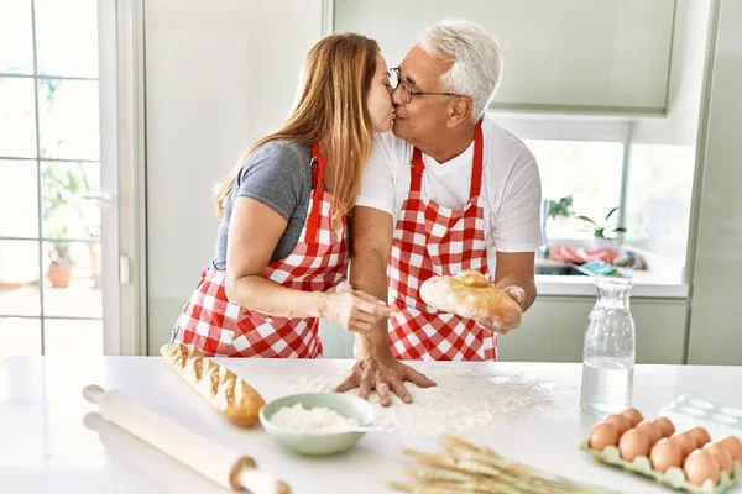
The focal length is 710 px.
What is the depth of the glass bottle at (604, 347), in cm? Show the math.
Edge pixels: (610, 277), (602, 418)
Actual span ~ 24.2 cm
Apparent span = sqrt((610 - 602)**2 + (418 - 277)**2) = 141 px
Depth = focal length * actual span / apparent span = 710 * 24.2 / 141 = 121.9 cm
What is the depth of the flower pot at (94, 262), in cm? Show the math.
Edge pixels: (93, 242), (99, 288)
Actual span ~ 17.1 cm
Apparent span = sqrt((99 - 93)**2 + (288 - 242)**2) = 46 px
Depth = focal length * actual span / apparent span = 710 * 17.1 / 46 = 263.9 cm
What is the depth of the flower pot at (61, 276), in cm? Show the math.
Edge pixels: (59, 262), (59, 288)
Actual span ~ 9.5 cm
Apparent span = 288 - 262 = 26 px
Depth = focal length * actual span / apparent span = 710 * 9.5 / 26 = 259.4 cm
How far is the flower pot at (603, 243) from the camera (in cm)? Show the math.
Edge pixels: (588, 243), (618, 243)
Actual span ~ 12.8 cm
Apparent span = 618 - 588 = 30 px
Depth = focal length * actual span / apparent span = 710 * 12.8 / 30 = 302.9 cm
